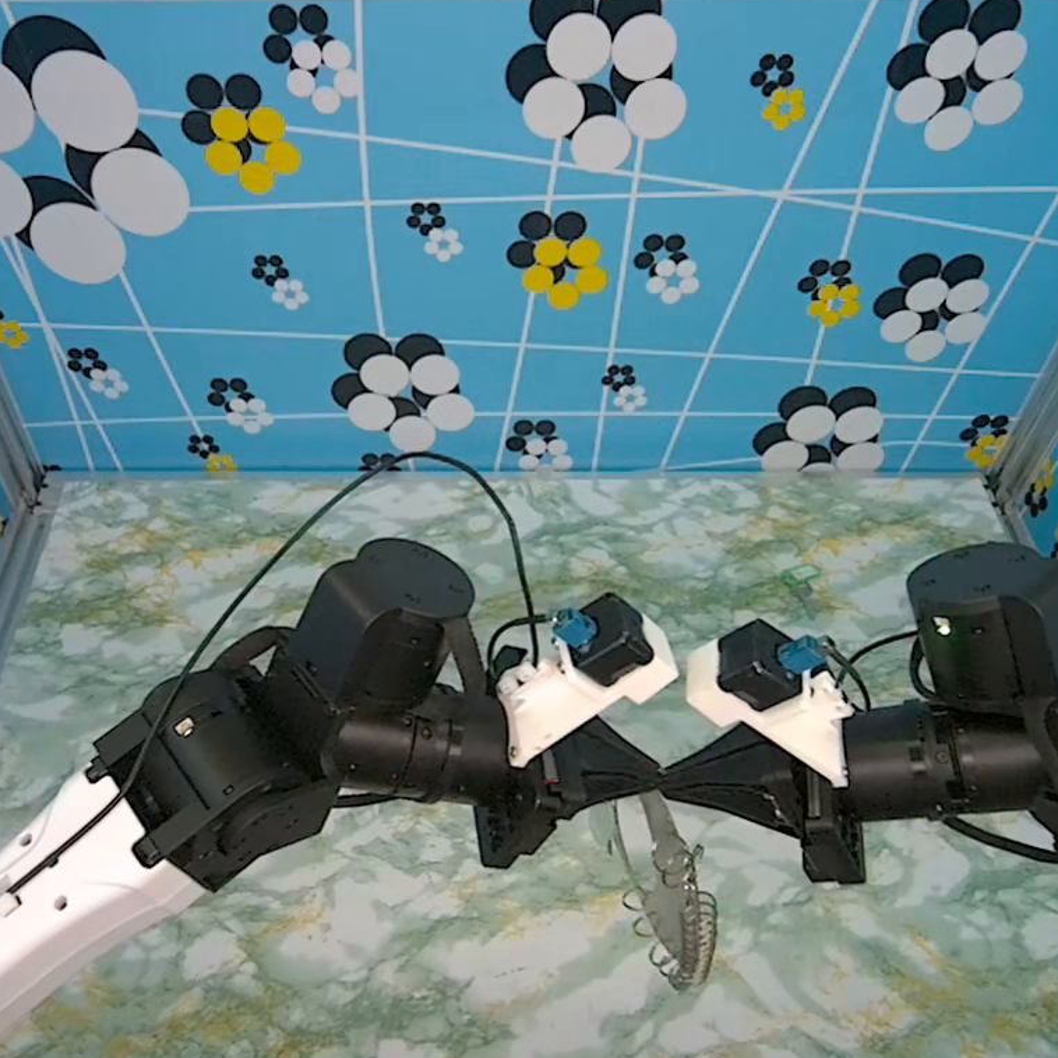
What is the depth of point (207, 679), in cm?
46.3
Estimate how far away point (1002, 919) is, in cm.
88.8
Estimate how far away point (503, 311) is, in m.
1.09
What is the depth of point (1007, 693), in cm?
45.3
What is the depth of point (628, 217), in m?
1.02
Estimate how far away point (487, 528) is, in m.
1.17
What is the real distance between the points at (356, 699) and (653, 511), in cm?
79.6
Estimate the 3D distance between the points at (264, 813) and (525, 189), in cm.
74.4
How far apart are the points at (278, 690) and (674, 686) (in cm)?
18.5
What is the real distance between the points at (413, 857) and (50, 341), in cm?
67.7
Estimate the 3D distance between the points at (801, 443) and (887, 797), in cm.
80.1
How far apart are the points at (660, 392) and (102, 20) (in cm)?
66.8
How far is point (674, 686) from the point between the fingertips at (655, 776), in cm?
10.4
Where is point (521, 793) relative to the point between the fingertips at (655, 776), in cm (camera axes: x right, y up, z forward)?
-7.9, 0.7, -7.3
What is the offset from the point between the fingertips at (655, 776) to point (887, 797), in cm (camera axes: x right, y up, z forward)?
9.8, 0.4, -7.2
